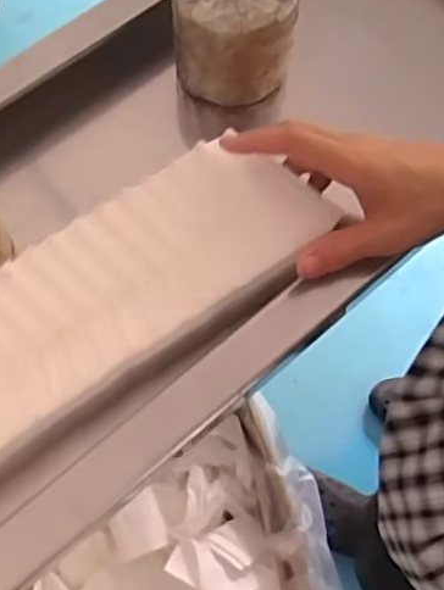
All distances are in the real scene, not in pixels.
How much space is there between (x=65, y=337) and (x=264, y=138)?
180 millimetres

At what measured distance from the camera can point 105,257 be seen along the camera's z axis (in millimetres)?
469

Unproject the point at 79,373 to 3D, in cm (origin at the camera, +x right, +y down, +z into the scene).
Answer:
(-8.5, 4.6, 44.2)

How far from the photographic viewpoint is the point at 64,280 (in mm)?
462

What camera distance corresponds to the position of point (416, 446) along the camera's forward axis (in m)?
0.54

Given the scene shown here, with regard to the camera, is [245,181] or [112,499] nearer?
[112,499]

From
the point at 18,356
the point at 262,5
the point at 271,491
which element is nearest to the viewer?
the point at 18,356

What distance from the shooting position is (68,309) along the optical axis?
45.7cm

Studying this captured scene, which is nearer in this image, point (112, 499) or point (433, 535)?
point (112, 499)

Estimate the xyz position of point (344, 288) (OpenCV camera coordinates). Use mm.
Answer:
(80, -6, 496)

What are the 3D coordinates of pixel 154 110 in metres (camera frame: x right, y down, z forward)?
(-0.064, -0.174, 0.669)

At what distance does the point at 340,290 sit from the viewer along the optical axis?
19.53 inches

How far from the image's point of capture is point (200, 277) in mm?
475

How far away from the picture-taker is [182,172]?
0.49 meters

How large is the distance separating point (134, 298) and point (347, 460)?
1.09 m

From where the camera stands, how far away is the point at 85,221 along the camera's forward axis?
0.47 meters

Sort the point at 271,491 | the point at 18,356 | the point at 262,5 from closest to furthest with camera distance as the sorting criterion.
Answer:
the point at 18,356, the point at 262,5, the point at 271,491

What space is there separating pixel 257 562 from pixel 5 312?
1.730ft

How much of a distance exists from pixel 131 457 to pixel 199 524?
46.8 cm

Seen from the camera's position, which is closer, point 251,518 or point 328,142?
point 328,142

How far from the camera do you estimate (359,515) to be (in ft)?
4.37

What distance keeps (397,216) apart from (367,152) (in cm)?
4.4

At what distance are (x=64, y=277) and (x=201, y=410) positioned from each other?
119 millimetres
